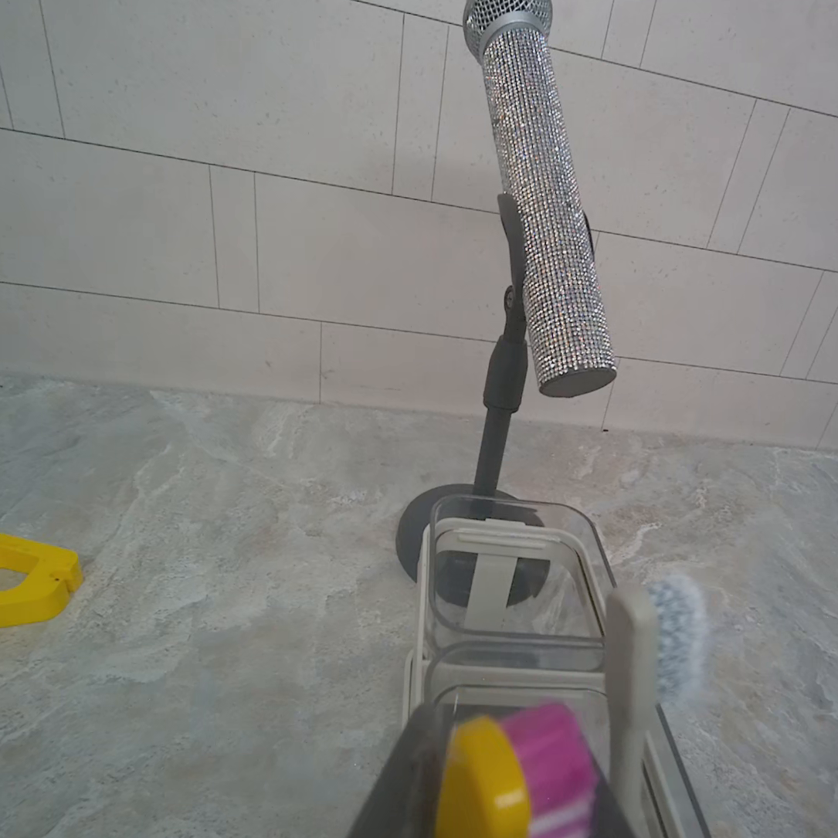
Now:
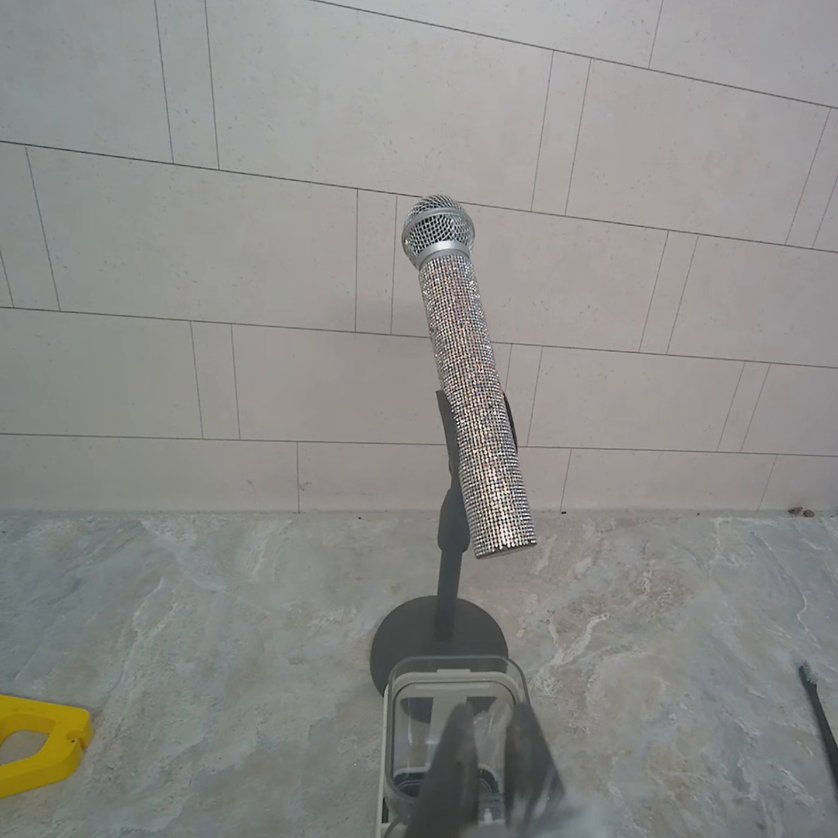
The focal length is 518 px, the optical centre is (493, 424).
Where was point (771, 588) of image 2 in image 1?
out of view
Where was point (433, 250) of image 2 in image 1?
[503, 23]
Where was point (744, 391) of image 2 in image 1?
[818, 307]
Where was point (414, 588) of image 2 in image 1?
[444, 478]
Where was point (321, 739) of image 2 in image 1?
[340, 609]
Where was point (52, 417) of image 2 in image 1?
[56, 266]
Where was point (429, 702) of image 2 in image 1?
[472, 558]
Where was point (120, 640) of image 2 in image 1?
[119, 495]
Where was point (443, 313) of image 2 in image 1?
[513, 95]
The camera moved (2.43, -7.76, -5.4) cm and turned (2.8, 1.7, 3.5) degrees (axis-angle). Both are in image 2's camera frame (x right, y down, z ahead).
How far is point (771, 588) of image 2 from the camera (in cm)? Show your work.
Same point in image 1: out of view, so can't triangulate
Depth by eye ≈ 55.9 cm
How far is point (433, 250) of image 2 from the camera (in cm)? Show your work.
Same point in image 1: (503, 23)
Lens distortion: small, but non-square pixels can throw off triangulation
Depth by eye ≈ 33.6 cm
